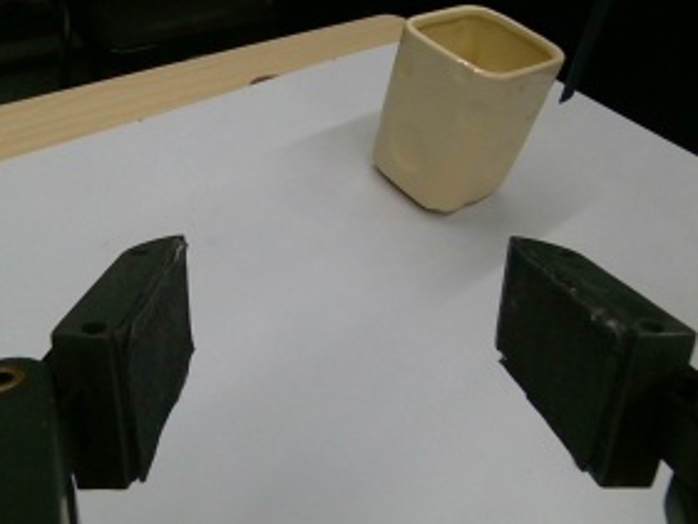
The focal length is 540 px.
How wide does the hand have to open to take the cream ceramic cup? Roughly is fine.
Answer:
0.10 m
